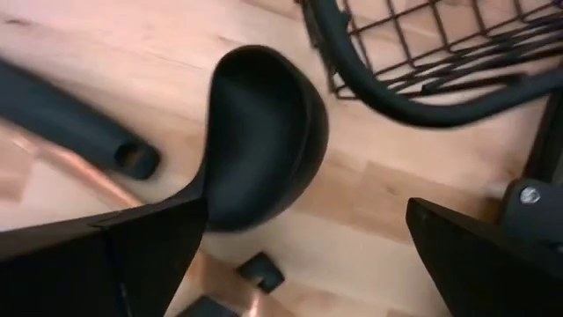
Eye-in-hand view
The fingertips would draw level with the dark utensil at 38,106 after a forward move of 4.9 centimeters.
The lateral offset of the dark utensil at 38,106 from the gripper fingertips is 13.5 centimeters to the left.
